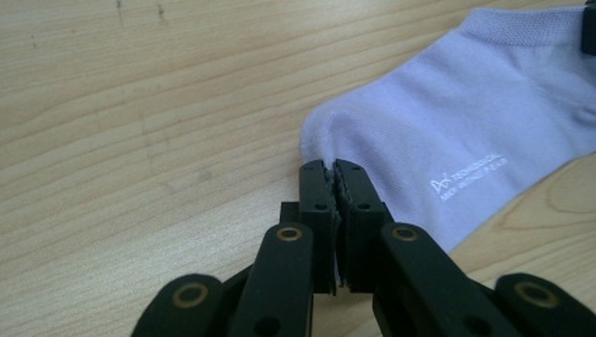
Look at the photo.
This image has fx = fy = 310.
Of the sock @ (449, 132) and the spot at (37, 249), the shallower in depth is the spot at (37, 249).
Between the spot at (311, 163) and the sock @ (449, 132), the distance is 8.1 centimetres.
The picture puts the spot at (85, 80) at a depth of 14.7 centimetres.
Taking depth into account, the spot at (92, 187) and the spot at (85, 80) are 5.7 centimetres apart.
